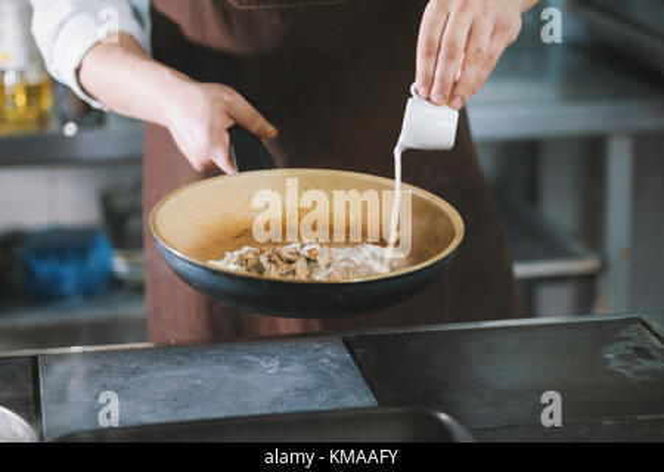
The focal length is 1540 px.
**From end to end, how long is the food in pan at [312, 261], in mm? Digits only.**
174

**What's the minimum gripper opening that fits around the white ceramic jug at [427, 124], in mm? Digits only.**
50

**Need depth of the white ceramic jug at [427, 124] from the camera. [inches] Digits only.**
55.9

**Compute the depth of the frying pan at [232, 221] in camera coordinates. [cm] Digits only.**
142.1

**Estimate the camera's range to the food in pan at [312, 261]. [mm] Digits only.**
1369

